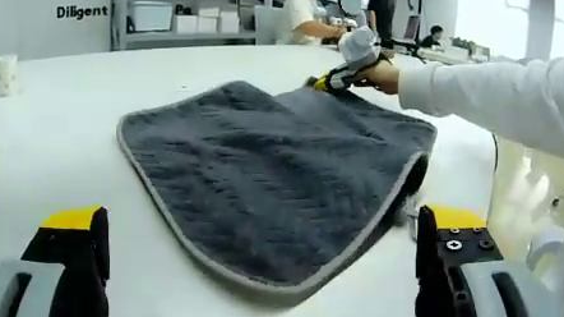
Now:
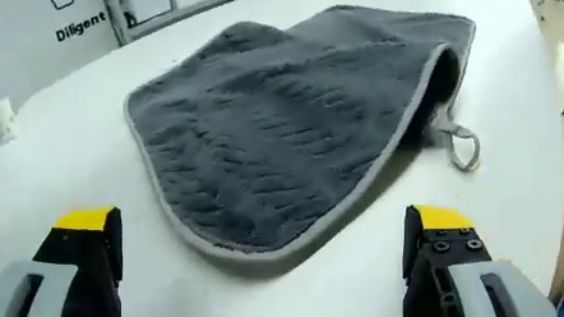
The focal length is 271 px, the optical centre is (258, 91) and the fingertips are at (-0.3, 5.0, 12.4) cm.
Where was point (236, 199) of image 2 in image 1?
[250, 245]
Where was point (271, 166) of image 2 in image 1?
[276, 222]
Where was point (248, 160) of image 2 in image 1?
[255, 213]
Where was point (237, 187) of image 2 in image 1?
[249, 234]
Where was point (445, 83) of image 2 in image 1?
[415, 181]
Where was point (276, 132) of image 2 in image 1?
[279, 193]
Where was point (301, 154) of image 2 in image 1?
[301, 216]
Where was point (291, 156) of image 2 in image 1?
[293, 216]
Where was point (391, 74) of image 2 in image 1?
[373, 166]
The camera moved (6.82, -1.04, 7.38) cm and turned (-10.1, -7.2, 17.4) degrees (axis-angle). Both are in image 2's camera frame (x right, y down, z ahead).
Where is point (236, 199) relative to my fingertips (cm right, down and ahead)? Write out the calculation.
In image 1: (250, 245)
Lens distortion: large, but it has little effect on this depth
Corrected for the turn = (250, 245) rotated by (10.1, 7.2, -17.4) degrees = (320, 180)
Disparity in x = 320 - 236 = 84 px
Pixels from centre = 320 - 258 = 62 px
Depth = (focal length * move right - pixels from centre * move ahead) / disparity = (271 * 6.82 - 62 * 7.38) / 84 = (1848.22 - 457.56) / 84 = 1390.66 / 84 = 16.6 cm
Right of the camera ≈ -1.5 cm
Down from the camera ≈ 7.0 cm
From the fingertips = (right, down, depth) - fingertips = (-1.5, 7.0, 16.6) - (-0.3, 5.0, 12.4) = (-1.2, 2.0, 4.2) cm
Between the fingers? no
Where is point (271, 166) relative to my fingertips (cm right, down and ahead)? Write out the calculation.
In image 1: (276, 222)
Lens distortion: large, but it has little effect on this depth
Corrected for the turn = (276, 222) rotated by (10.1, 7.2, -17.4) degrees = (338, 154)
Disparity in x = 338 - 271 = 67 px
Pixels from centre = 338 - 258 = 80 px
Depth = (focal length * move right - pixels from centre * move ahead) / disparity = (271 * 6.82 - 80 * 7.38) / 67 = (1848.22 - 590.4) / 67 = 1257.82 / 67 = 18.8 cm
Right of the camera ≈ 0.9 cm
Down from the camera ≈ 5.4 cm
From the fingertips = (right, down, depth) - fingertips = (0.9, 5.4, 18.8) - (-0.3, 5.0, 12.4) = (1.2, 0.4, 6.4) cm
Between the fingers? no
